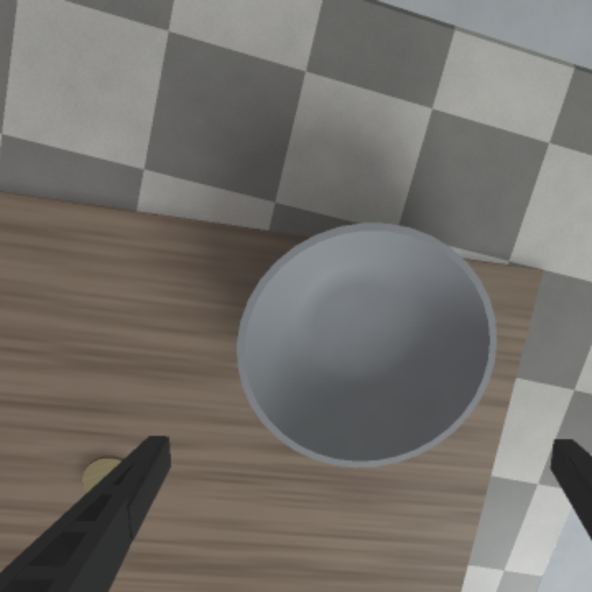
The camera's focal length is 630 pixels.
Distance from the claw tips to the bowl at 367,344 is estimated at 5.3 in.
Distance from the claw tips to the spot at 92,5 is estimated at 7.8 in.
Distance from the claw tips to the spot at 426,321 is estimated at 5.4 in.
